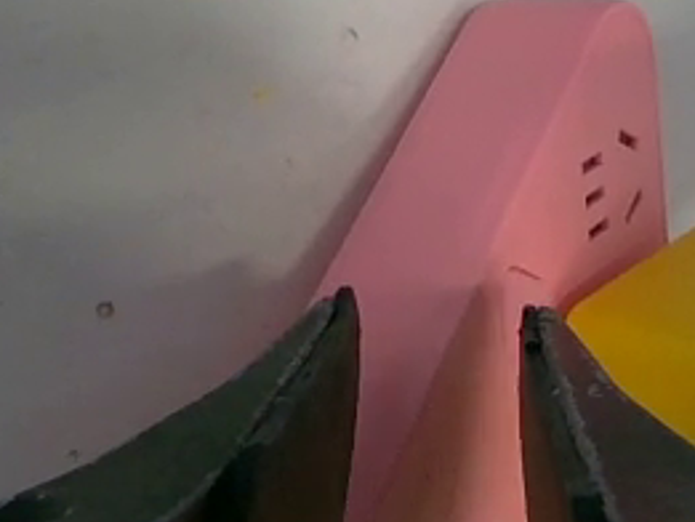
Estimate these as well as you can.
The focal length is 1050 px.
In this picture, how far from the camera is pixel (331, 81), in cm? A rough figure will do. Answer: 19
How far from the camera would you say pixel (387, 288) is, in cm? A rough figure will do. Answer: 17
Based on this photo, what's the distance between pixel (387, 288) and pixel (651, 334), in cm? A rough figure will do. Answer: 4
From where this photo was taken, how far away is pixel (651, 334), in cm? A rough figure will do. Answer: 16
